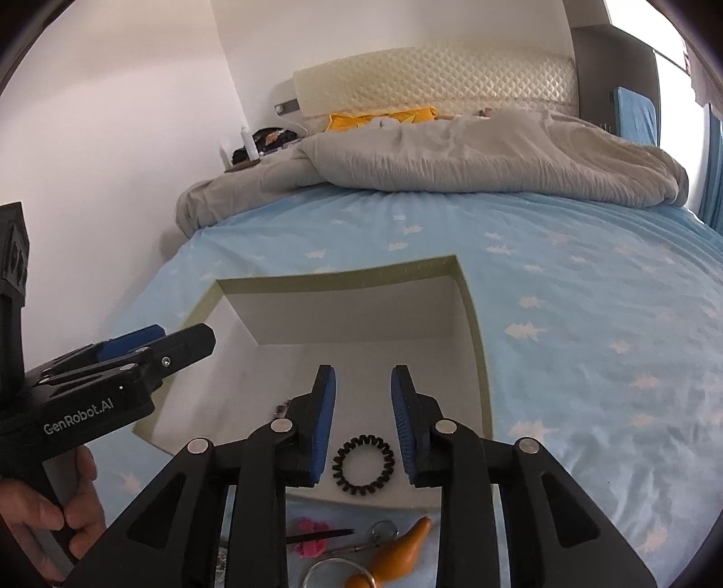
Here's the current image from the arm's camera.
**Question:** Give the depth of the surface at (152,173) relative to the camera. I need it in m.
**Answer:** Close to 0.925m.

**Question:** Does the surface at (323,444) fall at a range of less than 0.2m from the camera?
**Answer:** yep

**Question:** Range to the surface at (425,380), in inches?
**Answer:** Looks like 9.9in.

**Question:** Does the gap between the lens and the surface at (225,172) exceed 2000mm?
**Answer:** nope

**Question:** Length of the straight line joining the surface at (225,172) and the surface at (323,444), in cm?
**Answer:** ~176.8cm

